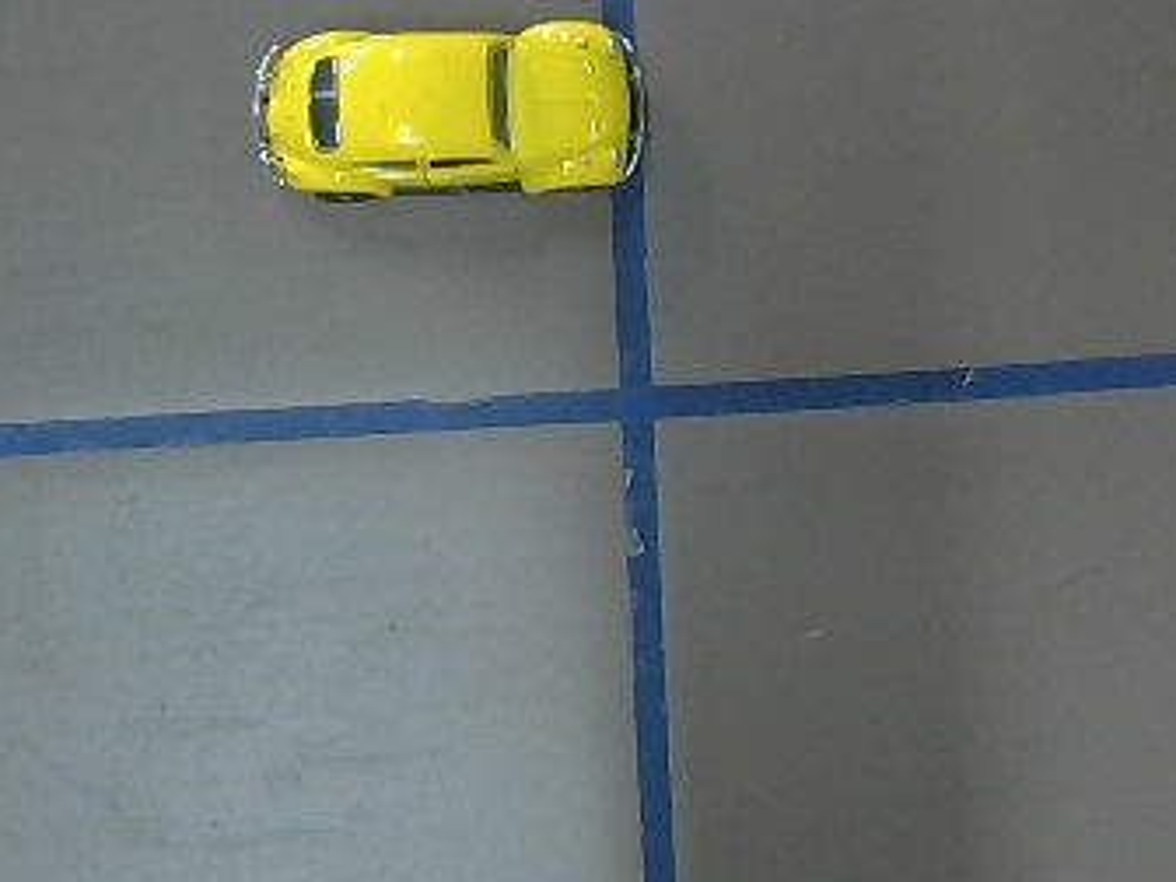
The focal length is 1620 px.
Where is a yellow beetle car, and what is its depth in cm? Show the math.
Location: (358, 113)
Endpoints: (257, 120), (642, 102)
Apparent size = sqrt((642 - 257)^2 + (120 - 102)^2) = 385 px
True size ≈ 11.1 cm
Depth = focal length * true size / apparent size = 1620 * 11.1 / 385 = 46.7 cm
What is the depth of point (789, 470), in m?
0.498
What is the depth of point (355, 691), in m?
0.506
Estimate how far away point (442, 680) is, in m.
0.505
